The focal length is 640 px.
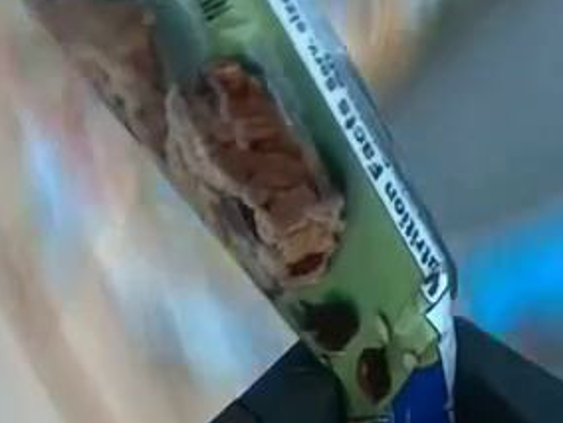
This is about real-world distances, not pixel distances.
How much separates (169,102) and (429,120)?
22.3 cm

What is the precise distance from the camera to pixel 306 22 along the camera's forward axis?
0.08m

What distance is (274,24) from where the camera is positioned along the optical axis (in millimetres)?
76

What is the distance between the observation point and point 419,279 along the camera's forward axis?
0.08m

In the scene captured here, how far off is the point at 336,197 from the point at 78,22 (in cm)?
3.8

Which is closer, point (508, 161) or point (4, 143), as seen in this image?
point (508, 161)

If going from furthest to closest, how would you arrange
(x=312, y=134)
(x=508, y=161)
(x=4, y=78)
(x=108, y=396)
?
(x=4, y=78) → (x=108, y=396) → (x=508, y=161) → (x=312, y=134)

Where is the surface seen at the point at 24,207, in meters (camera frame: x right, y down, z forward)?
(-0.174, -0.002, 0.460)

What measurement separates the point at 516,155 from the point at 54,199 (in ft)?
1.00

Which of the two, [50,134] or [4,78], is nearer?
[50,134]

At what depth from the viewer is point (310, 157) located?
78 millimetres

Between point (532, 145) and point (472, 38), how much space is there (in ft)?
0.20

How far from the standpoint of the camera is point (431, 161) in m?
0.28

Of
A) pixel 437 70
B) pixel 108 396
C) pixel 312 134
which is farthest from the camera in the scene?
pixel 108 396

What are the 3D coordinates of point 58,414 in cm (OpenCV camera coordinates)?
(-12.7, 11.6, 37.8)

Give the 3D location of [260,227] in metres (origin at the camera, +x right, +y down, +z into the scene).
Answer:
(-0.002, 0.002, 0.082)

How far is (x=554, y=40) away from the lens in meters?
0.26

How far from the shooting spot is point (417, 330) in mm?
79

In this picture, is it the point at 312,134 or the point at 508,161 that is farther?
the point at 508,161

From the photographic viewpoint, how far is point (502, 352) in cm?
8.6

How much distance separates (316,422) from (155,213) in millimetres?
316

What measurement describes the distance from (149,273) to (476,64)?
20.6 centimetres

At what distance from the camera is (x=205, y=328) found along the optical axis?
1.082ft
